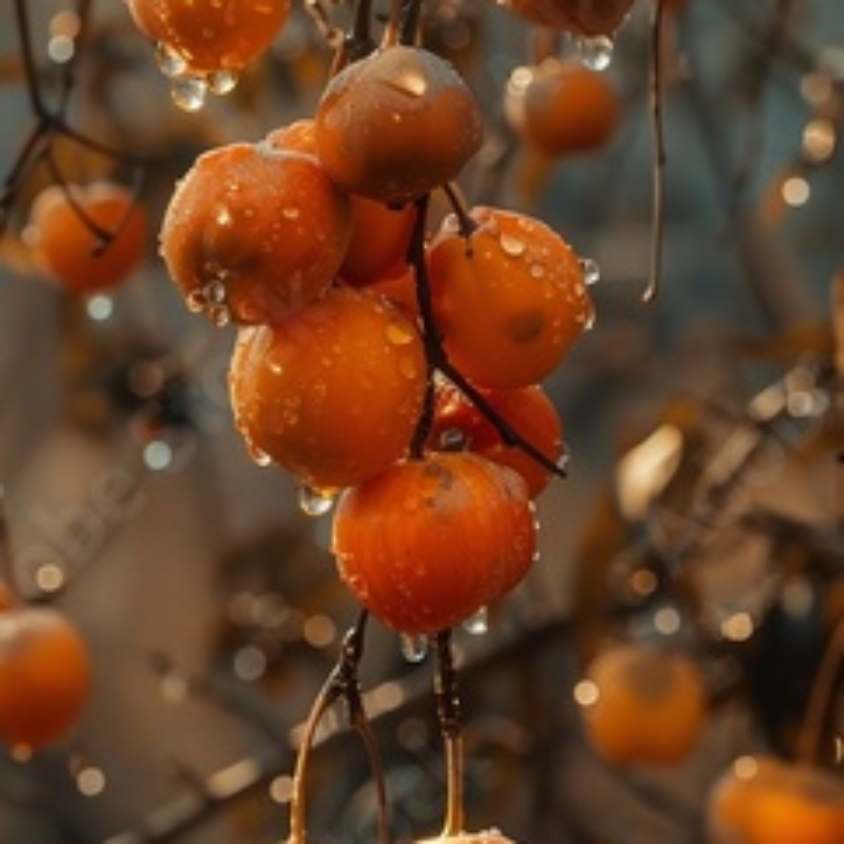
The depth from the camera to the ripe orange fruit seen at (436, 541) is 75.0 centimeters.
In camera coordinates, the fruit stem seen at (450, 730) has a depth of 78.1 centimeters.
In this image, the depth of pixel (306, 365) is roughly 74.4 centimeters.
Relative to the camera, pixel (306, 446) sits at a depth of 75.0 centimeters.
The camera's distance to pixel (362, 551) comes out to 76.5 centimeters.
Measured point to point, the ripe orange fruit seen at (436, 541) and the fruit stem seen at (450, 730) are 5.1 centimeters apart.
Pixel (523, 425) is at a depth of 79.2 centimeters.
